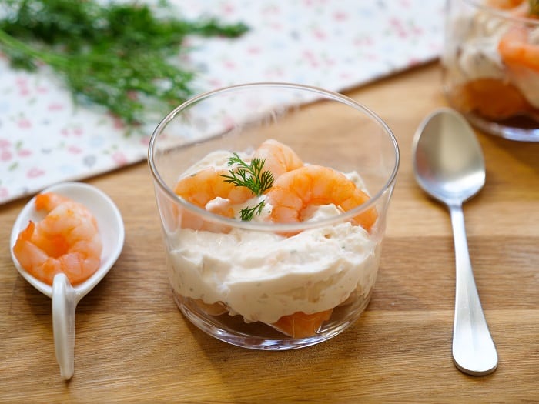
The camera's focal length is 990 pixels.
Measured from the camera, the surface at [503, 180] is forty-four centimetres away.
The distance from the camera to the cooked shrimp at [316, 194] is thirty-five centimetres.
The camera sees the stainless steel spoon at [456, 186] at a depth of forty-three centimetres.
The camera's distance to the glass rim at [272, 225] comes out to thirty-two centimetres.
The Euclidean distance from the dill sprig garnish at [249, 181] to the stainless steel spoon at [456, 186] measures eleven centimetres.
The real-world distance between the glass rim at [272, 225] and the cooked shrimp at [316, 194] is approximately four centimetres.
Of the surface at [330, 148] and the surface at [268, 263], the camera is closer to the surface at [268, 263].
